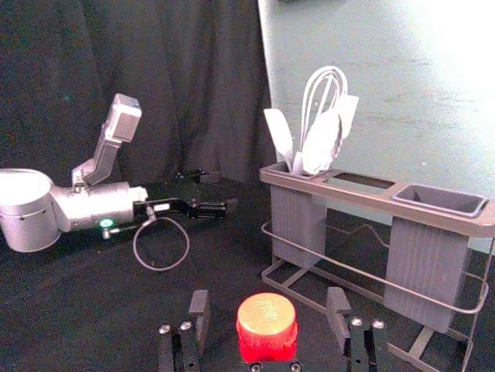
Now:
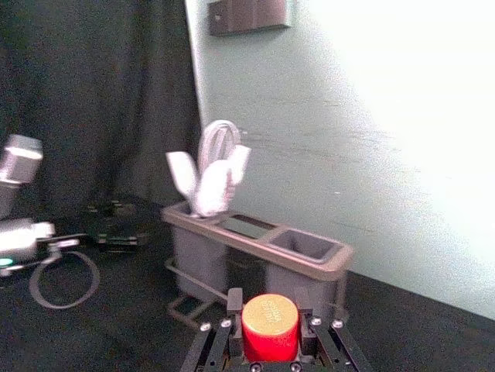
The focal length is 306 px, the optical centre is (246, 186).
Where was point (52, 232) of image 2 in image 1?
[146, 196]
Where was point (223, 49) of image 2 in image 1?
[293, 15]
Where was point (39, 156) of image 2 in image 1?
[142, 112]
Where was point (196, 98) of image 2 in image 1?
[265, 70]
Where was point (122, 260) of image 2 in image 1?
[206, 229]
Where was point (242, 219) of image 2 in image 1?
[348, 179]
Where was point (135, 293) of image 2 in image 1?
[224, 259]
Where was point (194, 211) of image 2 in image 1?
[294, 171]
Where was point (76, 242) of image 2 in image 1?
[168, 206]
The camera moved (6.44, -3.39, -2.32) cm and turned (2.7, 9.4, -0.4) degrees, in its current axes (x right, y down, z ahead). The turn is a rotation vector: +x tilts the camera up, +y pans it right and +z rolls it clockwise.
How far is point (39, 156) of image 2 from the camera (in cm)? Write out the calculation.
Same point in image 1: (142, 112)
Lens distortion: small
With the camera's turn undone = (142, 112) rotated by (-2.7, -9.4, 0.4) degrees = (84, 121)
Parallax in x = 84 - 39 = 45 px
Pixels from centre = 84 - 246 = -162 px
Depth = (focal length * move right - pixels from centre * move ahead) / parallax = (306 * 6.44 - (-162) * (-2.32)) / 45 = (1970.64 - 375.84) / 45 = 1594.8 / 45 = 35.4 cm
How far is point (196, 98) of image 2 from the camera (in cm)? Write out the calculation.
Same point in image 1: (265, 70)
Lens distortion: small
With the camera's turn undone = (265, 70) rotated by (-2.7, -9.4, 0.4) degrees = (216, 86)
Parallax in x = 216 - 196 = 20 px
Pixels from centre = 216 - 246 = -30 px
Depth = (focal length * move right - pixels from centre * move ahead) / parallax = (306 * 6.44 - (-30) * (-2.32)) / 20 = (1970.64 - 69.6) / 20 = 1901.04 / 20 = 95.1 cm
